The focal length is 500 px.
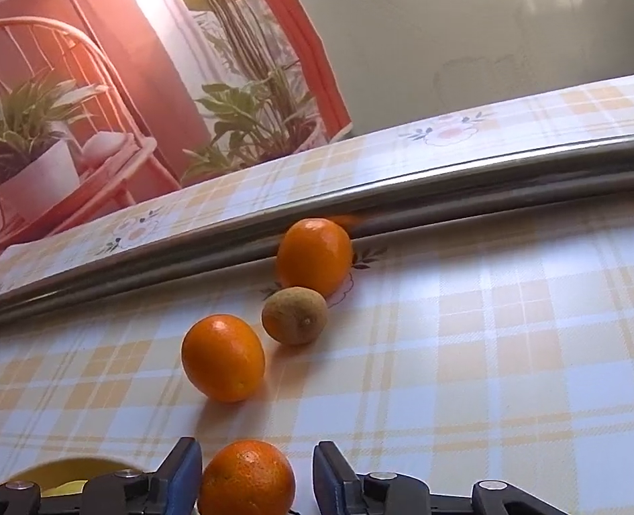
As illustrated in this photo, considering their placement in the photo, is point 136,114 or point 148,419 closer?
point 148,419

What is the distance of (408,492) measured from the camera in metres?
0.085

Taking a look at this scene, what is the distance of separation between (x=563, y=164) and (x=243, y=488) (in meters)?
0.197

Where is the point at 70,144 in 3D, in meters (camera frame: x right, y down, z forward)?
(-0.391, -0.197, 0.733)

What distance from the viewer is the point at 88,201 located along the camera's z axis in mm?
765

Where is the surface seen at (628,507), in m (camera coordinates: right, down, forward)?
(0.095, 0.067, 0.113)

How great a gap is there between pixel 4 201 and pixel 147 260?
53.0 centimetres

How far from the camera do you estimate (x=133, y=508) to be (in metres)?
0.081

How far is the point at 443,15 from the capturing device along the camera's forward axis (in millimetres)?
1136

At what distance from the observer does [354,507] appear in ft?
0.291

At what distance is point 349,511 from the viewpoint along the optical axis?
0.088m

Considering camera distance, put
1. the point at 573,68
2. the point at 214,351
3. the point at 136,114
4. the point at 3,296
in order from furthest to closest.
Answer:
the point at 573,68
the point at 136,114
the point at 3,296
the point at 214,351

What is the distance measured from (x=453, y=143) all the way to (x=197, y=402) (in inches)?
9.10

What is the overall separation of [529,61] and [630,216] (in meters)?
1.162

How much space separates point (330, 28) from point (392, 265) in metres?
1.116

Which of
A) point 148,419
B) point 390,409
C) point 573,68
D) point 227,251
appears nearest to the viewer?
point 390,409

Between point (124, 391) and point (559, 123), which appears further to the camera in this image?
point (559, 123)

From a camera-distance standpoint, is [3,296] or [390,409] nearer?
[390,409]

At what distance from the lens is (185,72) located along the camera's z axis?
87.5 centimetres

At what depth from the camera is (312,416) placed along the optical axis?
18.8cm

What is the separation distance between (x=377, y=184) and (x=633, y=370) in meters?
0.150

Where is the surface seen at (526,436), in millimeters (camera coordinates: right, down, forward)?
(70, 56, 146)

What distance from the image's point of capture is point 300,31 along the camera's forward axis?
1.057 metres
